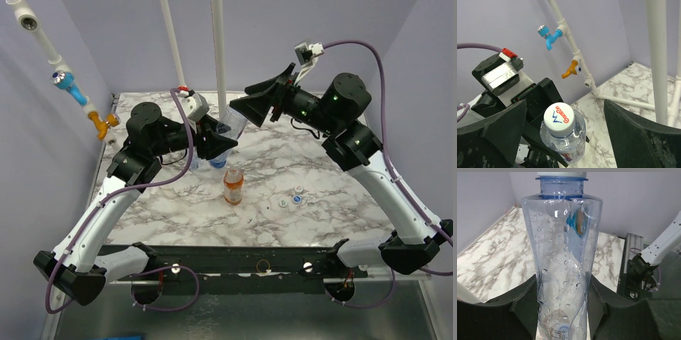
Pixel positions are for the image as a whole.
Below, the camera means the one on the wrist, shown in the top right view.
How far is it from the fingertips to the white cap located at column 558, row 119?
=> Distance is 0.8 inches.
